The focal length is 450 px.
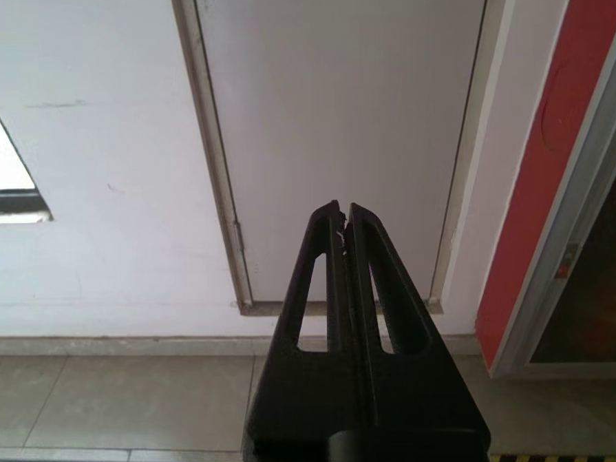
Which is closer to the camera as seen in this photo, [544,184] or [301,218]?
[544,184]

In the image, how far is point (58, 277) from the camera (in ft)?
3.925

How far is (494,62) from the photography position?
813mm

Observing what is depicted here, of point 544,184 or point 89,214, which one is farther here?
point 89,214

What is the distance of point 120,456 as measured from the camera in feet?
3.818

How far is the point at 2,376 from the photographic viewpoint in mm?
1359

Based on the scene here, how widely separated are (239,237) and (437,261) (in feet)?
1.679

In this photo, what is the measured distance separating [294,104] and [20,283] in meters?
0.931

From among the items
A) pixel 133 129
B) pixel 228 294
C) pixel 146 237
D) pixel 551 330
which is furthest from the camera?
pixel 228 294

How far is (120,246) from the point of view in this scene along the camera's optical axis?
43.91 inches

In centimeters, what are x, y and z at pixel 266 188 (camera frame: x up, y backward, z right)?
(10.0, -102.1, -9.5)

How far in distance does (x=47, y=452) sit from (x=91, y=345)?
0.313 m

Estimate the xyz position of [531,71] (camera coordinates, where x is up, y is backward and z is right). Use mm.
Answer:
(287, -797, 401)

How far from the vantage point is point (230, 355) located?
1371mm

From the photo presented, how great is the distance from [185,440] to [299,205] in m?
0.713

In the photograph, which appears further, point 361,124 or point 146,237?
point 146,237

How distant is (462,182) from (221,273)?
0.635m

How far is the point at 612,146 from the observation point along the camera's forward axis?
68.6cm

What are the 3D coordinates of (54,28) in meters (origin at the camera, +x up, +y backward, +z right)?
(0.359, -0.778, -0.450)

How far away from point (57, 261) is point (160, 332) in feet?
1.184

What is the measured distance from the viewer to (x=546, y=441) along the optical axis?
1124mm

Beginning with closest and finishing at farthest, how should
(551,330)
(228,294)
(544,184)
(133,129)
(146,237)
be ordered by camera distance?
1. (544,184)
2. (133,129)
3. (551,330)
4. (146,237)
5. (228,294)

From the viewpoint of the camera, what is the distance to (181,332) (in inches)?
52.56
